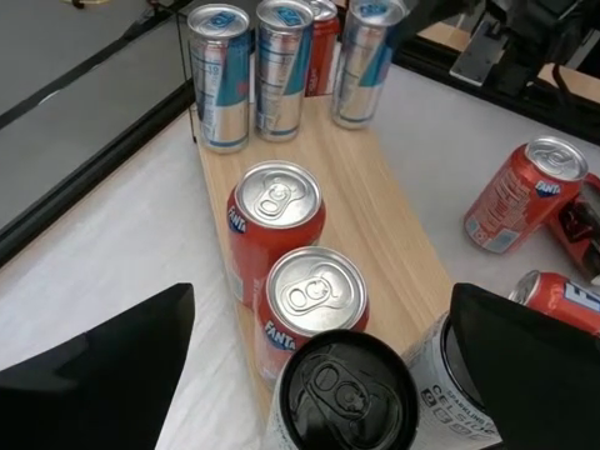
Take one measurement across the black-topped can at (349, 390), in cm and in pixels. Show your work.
Actual size ~ 5.4 cm
Edges: (276, 390), (415, 390)
Size in the image = 415 - 276 = 139 px
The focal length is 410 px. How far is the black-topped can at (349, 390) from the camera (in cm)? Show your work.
Distance = focal length * actual size / size in the image = 410 * 5.4 / 139 = 15.9 cm
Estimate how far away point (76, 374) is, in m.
0.060
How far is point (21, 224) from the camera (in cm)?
39.6
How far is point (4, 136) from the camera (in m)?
1.689
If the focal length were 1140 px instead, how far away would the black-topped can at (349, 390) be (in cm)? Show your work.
Distance = focal length * actual size / size in the image = 1140 * 5.4 / 139 = 44.3 cm
